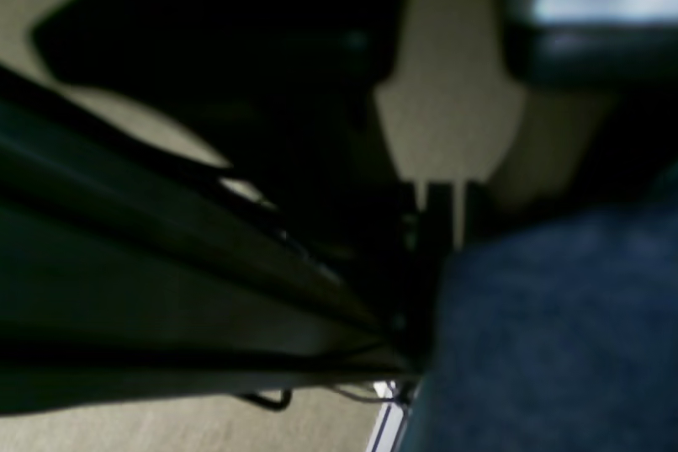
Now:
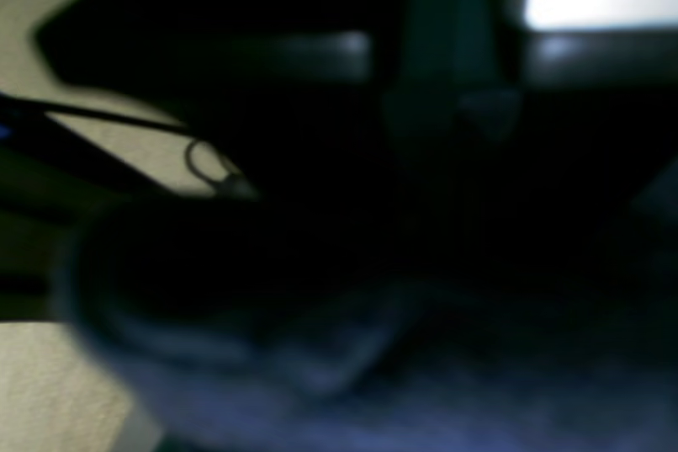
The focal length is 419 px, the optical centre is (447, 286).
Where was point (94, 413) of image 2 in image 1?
out of view
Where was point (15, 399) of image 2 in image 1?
out of view
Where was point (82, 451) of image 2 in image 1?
out of view
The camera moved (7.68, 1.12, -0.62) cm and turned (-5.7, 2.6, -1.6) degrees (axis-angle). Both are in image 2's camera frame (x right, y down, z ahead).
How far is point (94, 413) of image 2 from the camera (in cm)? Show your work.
Match in image 1: out of view, so can't triangulate
Estimated depth ≈ 84.6 cm
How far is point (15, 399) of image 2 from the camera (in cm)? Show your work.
Match in image 1: out of view, so can't triangulate
Estimated depth ≈ 83.5 cm
